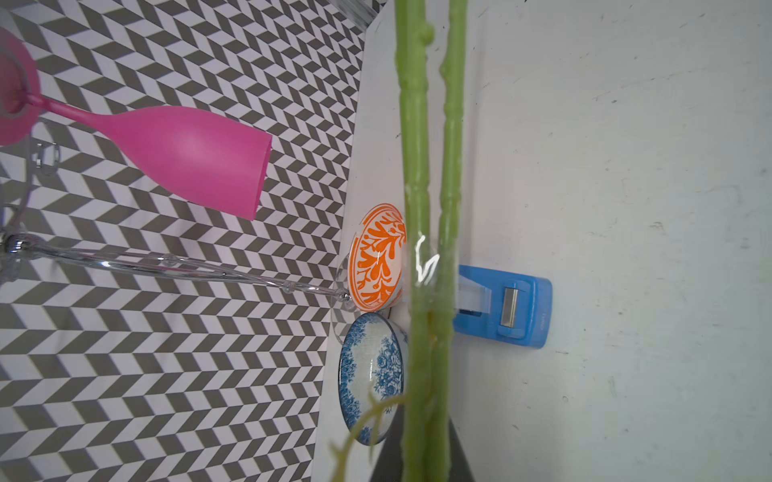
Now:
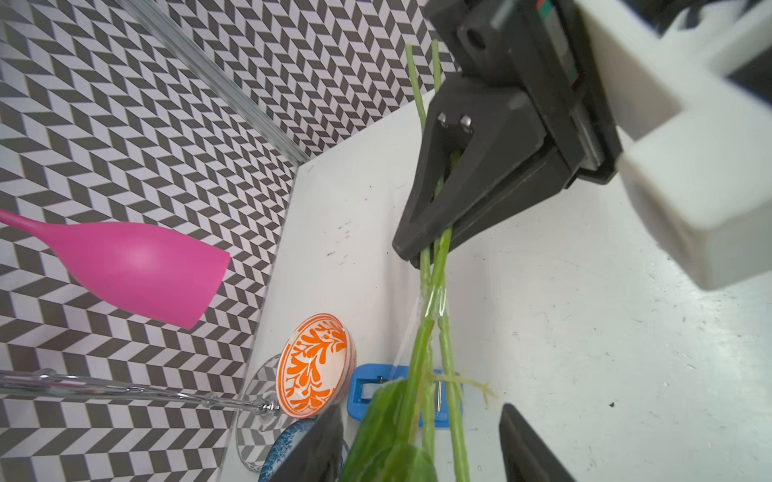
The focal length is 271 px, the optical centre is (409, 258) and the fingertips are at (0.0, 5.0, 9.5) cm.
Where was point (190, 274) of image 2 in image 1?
[232, 159]
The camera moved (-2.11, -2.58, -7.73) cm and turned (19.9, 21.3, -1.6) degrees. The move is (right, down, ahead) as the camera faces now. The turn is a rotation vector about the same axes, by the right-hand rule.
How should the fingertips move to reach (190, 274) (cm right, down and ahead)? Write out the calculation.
Same point in image 1: (232, 159)
Lens distortion: small
Without the rotation = (232, 159) rotated by (-19.9, -21.3, 1.6) degrees = (62, 232)
Disparity in x = 62 − 190 = -128 px
Pixels from centre = 62 − 409 = -347 px
Depth = (focal length × move right − pixels from centre × move ahead) / disparity = (271 × (-2.11) − (-347) × (-7.73)) / (-128) = (-571.81 − 2682.31) / (-128) = -3254.12 / (-128) = 25.4 cm
Right of the camera ≈ -20.8 cm
Down from the camera ≈ 1.4 cm
From the fingertips = (right, down, depth) − fingertips = (-20.8, 1.4, 25.4) − (0.0, 5.0, 9.5) = (-20.8, -3.6, 15.9) cm
Between the fingers? no
